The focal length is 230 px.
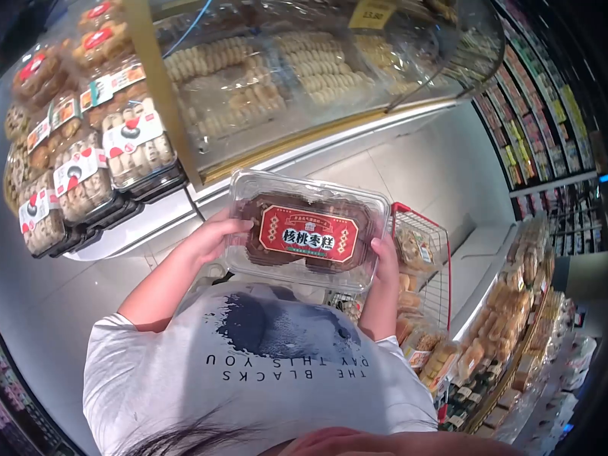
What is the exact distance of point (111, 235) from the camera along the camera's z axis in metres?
0.536

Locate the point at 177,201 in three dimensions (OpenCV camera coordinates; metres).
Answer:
(-0.370, -0.078, 0.609)

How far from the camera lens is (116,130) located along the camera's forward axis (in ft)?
1.074

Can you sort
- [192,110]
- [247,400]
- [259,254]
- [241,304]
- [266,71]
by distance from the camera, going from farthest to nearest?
[266,71] > [192,110] > [259,254] > [241,304] > [247,400]

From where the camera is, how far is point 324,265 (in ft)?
1.165

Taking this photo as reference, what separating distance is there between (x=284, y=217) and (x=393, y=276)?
203mm

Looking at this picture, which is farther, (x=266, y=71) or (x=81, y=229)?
(x=266, y=71)

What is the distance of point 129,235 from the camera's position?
563 millimetres

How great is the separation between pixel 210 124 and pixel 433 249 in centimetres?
100.0

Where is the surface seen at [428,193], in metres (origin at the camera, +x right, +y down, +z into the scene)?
(1.058, -0.285, 1.763)

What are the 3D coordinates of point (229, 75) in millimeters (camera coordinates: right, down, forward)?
(-242, -526, 648)

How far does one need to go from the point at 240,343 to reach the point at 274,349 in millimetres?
38

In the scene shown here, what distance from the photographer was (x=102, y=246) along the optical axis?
52.7 centimetres

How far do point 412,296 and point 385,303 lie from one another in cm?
61.1

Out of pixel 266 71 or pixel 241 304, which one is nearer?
pixel 241 304

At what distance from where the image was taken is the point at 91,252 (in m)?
0.509

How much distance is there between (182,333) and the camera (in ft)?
0.708

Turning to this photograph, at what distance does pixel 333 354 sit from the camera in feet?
0.809

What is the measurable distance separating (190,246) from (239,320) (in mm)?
133

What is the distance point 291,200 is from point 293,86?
50.6 centimetres

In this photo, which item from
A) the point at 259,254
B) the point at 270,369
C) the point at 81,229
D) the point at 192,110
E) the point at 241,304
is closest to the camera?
the point at 270,369

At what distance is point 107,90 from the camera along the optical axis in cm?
34.3

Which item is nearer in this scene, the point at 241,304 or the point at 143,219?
the point at 241,304
